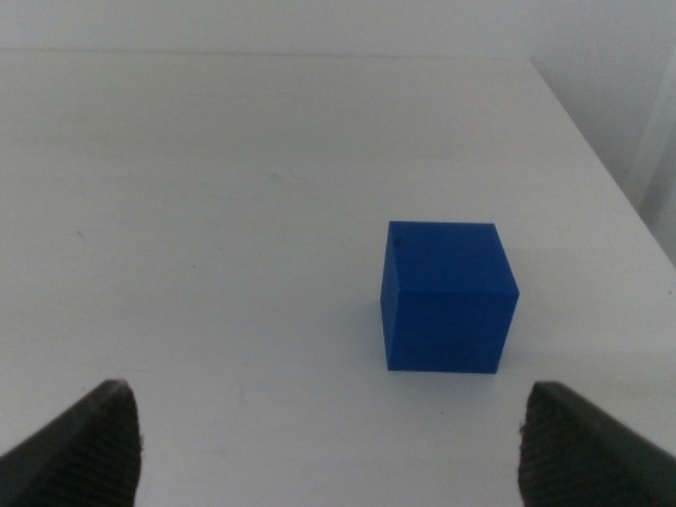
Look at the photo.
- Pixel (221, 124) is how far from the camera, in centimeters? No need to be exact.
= 49
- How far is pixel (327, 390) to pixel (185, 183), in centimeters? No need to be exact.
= 19
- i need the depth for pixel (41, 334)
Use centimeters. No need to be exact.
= 31
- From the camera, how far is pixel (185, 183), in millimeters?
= 423
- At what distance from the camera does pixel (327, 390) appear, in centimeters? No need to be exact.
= 30
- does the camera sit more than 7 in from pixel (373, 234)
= yes
